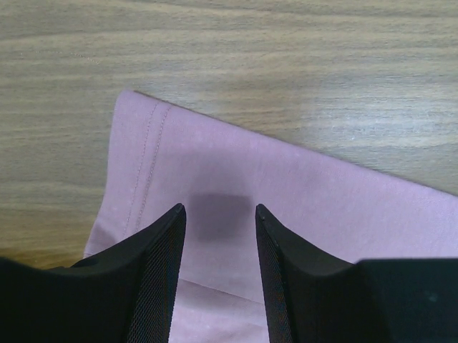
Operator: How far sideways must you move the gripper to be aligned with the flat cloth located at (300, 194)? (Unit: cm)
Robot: 4.7 right
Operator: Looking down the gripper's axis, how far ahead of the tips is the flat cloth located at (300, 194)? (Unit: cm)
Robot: 1.4
